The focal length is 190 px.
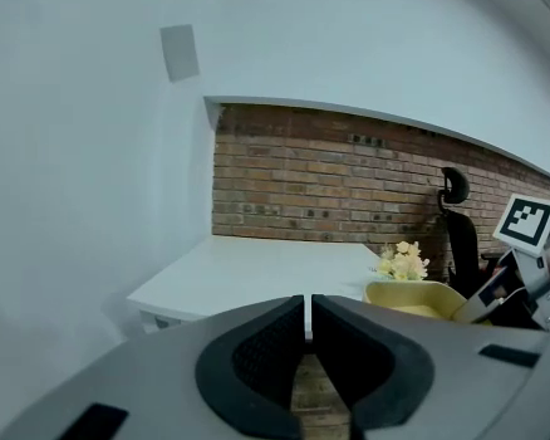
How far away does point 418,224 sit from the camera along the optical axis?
92.7cm

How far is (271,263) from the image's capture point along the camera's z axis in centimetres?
69.8

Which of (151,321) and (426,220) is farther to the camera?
(426,220)

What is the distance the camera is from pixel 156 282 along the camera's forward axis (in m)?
0.502

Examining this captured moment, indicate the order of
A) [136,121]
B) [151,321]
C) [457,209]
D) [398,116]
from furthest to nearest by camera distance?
[457,209] → [398,116] → [136,121] → [151,321]

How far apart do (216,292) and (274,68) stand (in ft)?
2.950

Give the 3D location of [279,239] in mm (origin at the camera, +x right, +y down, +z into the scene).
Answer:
(22, 101, 985)

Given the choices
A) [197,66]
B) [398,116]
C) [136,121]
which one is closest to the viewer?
[136,121]

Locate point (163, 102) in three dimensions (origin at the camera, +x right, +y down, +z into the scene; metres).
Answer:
(-0.495, -0.489, 0.689)

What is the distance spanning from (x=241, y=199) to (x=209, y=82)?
1.904 ft

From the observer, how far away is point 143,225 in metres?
0.704

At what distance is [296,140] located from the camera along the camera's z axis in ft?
2.948

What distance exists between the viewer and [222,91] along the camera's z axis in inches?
29.07

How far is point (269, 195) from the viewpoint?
0.952m

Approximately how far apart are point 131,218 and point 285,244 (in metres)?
0.657

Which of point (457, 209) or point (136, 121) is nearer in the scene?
point (136, 121)

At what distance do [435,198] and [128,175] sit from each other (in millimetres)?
1508

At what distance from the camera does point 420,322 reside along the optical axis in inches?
2.41

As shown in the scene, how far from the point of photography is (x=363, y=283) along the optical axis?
21.35 inches

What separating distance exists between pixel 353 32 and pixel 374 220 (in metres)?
1.009

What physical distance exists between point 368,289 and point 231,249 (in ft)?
2.230

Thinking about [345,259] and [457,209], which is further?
[457,209]

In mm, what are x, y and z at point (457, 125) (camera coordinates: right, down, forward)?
(988, -512, 676)
